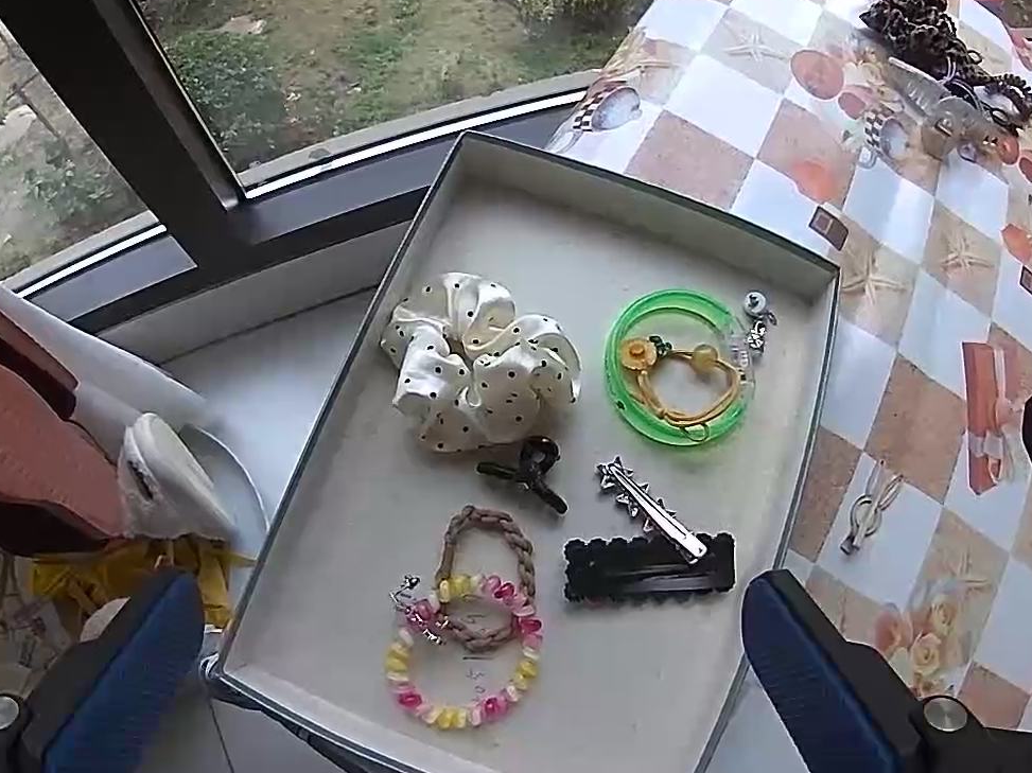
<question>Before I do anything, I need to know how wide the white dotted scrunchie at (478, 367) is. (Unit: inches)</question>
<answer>About 2.9 in across.</answer>
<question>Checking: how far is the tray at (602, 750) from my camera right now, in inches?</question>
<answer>It's roughly 10.3 in from the lens.</answer>
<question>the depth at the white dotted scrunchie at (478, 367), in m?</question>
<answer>Roughly 0.273 m from the viewpoint.</answer>
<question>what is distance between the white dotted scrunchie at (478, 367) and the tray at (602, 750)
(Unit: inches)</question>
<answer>Around 7.2 in.</answer>
